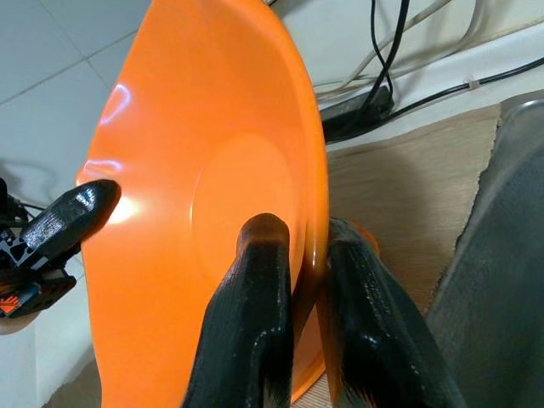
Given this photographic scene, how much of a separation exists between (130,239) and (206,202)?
7.3cm

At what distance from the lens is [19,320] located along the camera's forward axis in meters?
0.245

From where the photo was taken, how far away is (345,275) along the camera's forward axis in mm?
68

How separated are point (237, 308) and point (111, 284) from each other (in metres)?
0.207

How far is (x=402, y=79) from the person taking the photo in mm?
448

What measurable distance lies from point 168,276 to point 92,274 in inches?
2.52

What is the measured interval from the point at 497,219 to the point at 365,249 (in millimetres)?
241

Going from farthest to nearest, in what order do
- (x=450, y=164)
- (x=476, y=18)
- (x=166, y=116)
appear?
(x=476, y=18) → (x=450, y=164) → (x=166, y=116)

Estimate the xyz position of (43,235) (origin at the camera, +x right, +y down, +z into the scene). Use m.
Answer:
(-0.153, 0.024, 0.230)

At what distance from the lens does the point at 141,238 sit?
241mm

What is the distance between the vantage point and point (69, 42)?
26.59 inches

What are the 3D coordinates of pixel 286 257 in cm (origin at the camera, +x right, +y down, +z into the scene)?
(0.4, 1.2, 7.3)

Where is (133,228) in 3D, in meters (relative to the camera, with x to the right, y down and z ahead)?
(-0.098, 0.021, 0.244)

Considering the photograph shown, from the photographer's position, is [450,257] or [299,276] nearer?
[299,276]

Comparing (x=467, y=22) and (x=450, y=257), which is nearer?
(x=450, y=257)

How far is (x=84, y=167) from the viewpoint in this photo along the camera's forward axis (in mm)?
251

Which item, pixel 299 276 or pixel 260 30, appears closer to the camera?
pixel 299 276

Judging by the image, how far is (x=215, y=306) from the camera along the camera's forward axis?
6.6 cm

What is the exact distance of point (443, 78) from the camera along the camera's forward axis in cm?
40.7

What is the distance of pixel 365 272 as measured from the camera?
0.221ft

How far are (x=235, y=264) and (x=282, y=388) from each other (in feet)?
0.082

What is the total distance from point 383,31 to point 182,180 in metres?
0.347

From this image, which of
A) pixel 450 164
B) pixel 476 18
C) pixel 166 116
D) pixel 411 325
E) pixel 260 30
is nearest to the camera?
pixel 411 325
